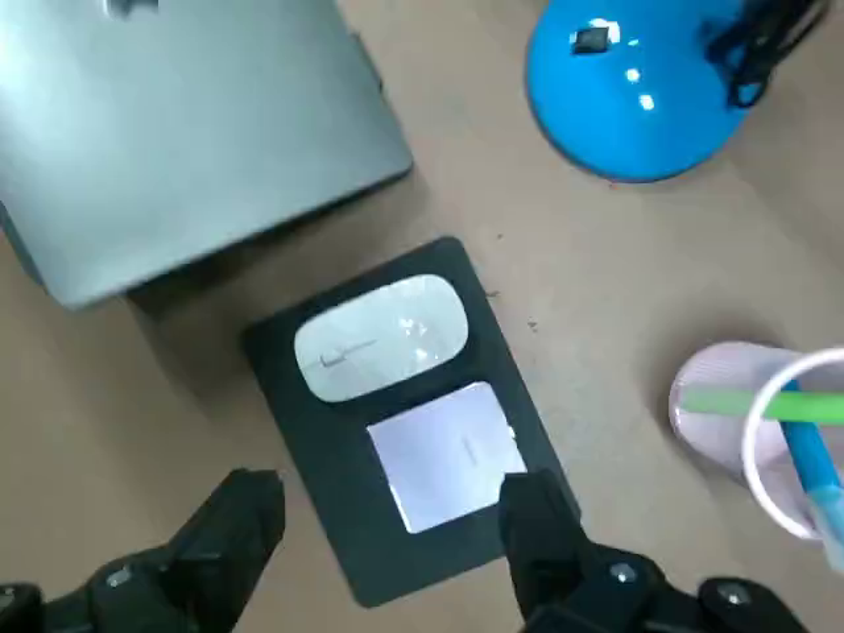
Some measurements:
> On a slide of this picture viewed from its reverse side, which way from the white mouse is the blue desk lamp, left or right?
Left
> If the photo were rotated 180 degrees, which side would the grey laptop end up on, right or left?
Right
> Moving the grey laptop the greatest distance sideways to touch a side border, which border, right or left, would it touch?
Right
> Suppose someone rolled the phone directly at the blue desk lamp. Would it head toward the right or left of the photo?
Right
